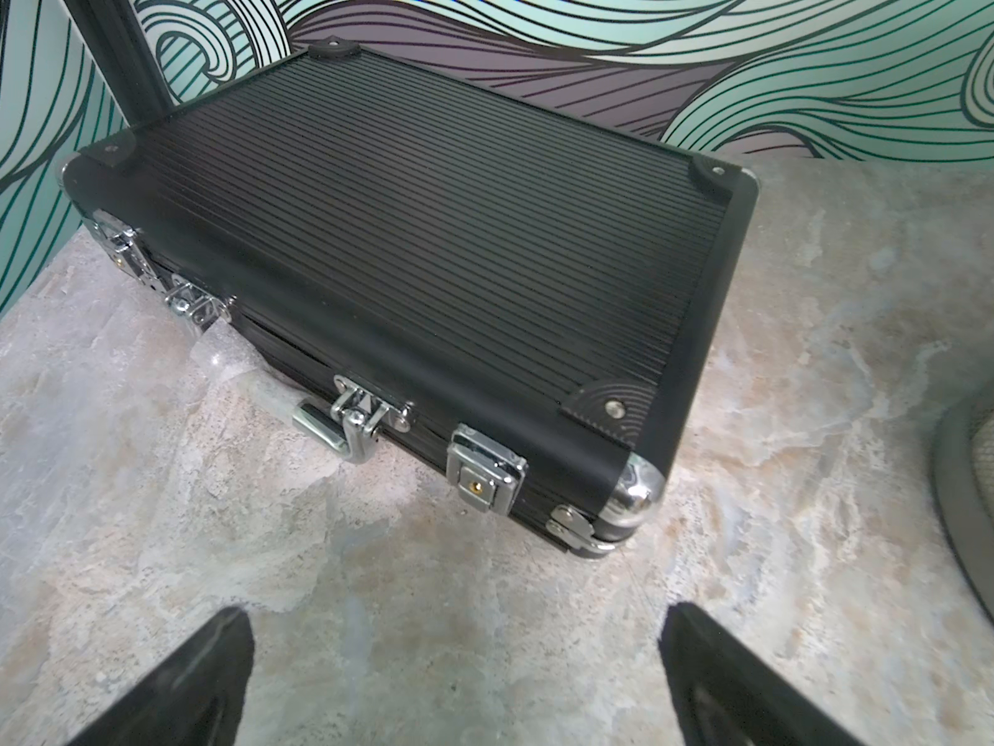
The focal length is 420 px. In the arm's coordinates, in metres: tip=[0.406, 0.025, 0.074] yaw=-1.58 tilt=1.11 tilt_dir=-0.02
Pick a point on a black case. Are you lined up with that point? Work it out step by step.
Black case: at (466, 250)
Going straight down, the gripper lands at: (452, 654)
Offset right in the image ≈ 0.005 m
Offset up in the image ≈ 0.129 m
Image right, in the arm's axes = (cos(yaw), sin(yaw)) = (cos(-1.58), sin(-1.58)) = (-0.009, -1.000)
Image up, in the arm's axes = (-sin(yaw), cos(yaw)) = (1.000, -0.009)
Move = offset right * image right + offset up * image up = 0.005 * (-0.009, -1.000) + 0.129 * (1.000, -0.009) = (0.129, -0.006) m
Goal = tip + move = (0.406, 0.025) + (0.129, -0.006) = (0.535, 0.019) m
Distance to move = sqrt(0.129^2 + (-0.006)^2) = 0.129 m
Lined up (within 0.02 m)? 0.129 >= 0.02, so no
